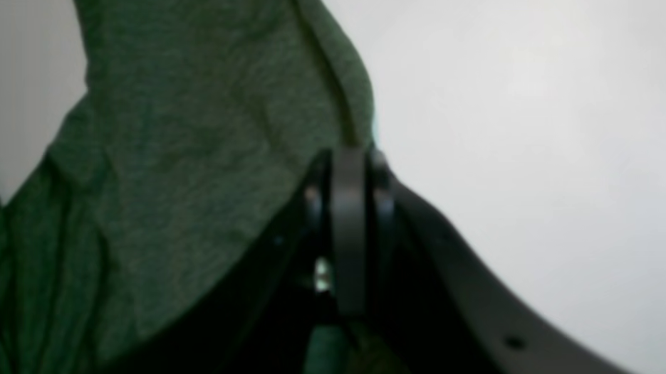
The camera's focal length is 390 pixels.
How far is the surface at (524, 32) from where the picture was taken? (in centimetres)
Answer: 10.1 centimetres from the camera.
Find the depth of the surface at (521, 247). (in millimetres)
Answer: Looks like 91 millimetres.
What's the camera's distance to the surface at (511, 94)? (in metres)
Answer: Estimated at 0.099 metres.
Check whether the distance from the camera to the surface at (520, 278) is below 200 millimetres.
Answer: Yes
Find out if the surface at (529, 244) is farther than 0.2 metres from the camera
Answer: No
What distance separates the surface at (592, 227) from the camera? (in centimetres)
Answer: 8.6 centimetres or so.
